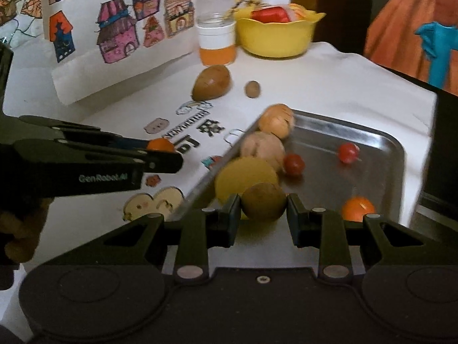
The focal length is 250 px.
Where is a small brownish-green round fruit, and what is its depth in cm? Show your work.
Location: (263, 202)
Endpoints: (263, 221), (264, 182)
Size in the image = sqrt((264 - 263)^2 + (221 - 182)^2) = 39 px
Physical size: about 2.2 cm
Depth = focal length * physical size / size in the image = 250 * 2.2 / 39 = 14.1 cm
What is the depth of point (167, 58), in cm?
46.3
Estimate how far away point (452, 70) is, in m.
0.619
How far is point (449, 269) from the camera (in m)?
0.045
